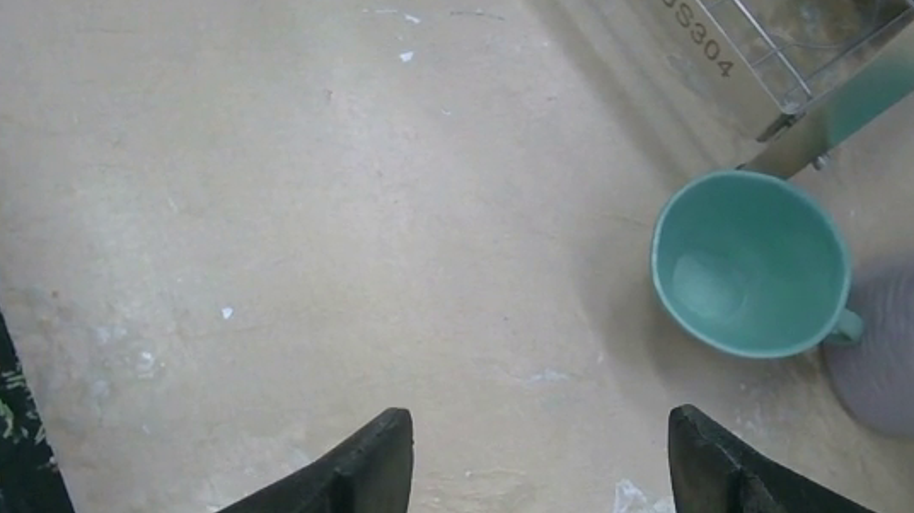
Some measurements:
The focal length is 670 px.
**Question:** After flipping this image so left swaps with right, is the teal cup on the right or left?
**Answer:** Left

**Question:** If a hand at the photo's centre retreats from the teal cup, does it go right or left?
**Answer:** Left

